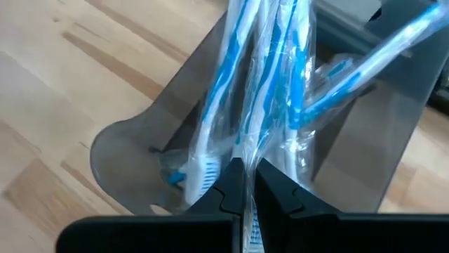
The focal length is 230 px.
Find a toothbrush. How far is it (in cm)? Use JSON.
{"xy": [432, 20], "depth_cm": 12.9}
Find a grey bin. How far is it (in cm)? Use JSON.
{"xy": [362, 140], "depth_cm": 19.8}
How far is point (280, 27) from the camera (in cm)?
13.2
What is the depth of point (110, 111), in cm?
20.2
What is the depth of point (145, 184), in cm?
18.3
